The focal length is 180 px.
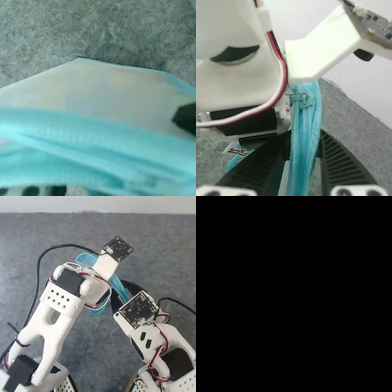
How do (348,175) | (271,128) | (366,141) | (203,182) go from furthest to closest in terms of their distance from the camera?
(366,141)
(203,182)
(271,128)
(348,175)

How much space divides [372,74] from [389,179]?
0.755 ft

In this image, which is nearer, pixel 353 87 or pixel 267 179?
pixel 267 179

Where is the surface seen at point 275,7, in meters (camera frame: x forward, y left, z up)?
(0.567, 0.056, 0.274)

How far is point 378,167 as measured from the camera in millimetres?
358

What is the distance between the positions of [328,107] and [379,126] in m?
0.130

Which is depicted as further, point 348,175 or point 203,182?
point 203,182

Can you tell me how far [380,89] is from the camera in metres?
0.444

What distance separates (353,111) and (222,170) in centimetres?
31.1

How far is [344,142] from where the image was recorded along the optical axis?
0.376m

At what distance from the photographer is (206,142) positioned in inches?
11.81

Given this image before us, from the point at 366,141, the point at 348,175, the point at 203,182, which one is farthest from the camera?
the point at 366,141

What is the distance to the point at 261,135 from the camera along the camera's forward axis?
0.131 meters

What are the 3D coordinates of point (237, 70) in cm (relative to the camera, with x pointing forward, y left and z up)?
(10.4, 3.1, 1.5)

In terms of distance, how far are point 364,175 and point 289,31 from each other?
547 millimetres

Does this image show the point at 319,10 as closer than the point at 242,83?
No

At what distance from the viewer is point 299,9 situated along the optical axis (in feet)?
1.683

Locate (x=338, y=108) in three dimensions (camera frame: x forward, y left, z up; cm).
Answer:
(44.1, -10.6, -2.5)

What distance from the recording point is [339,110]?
43.7 centimetres

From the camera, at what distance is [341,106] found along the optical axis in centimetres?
44.9

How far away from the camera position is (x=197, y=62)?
0.422 meters

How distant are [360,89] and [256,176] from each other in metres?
0.442

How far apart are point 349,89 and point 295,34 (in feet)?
0.766
